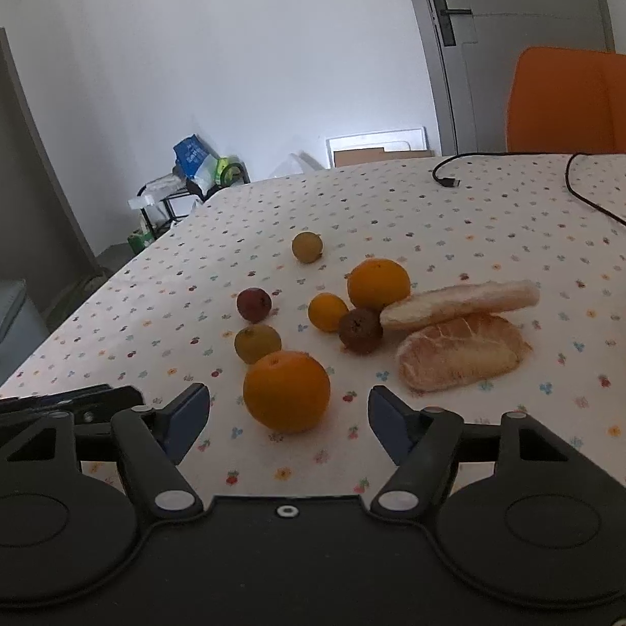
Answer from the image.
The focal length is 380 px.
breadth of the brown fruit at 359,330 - 24 millimeters
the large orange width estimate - 42 millimeters
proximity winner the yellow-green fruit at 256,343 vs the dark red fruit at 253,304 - the yellow-green fruit
